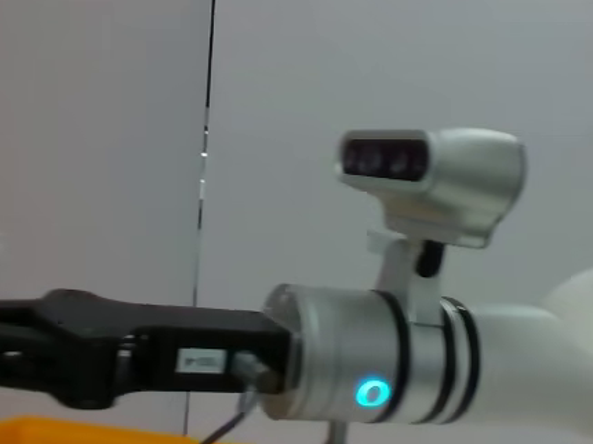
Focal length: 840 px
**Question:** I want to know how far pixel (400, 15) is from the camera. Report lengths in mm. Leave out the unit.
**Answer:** 801

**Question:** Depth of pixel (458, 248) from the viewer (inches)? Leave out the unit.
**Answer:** 30.2

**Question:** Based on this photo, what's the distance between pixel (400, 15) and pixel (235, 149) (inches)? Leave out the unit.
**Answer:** 8.3

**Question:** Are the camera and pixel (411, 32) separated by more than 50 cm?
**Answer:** Yes.

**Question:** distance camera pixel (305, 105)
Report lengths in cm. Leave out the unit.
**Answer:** 83.0

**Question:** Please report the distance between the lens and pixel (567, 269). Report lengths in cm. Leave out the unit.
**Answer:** 73.3

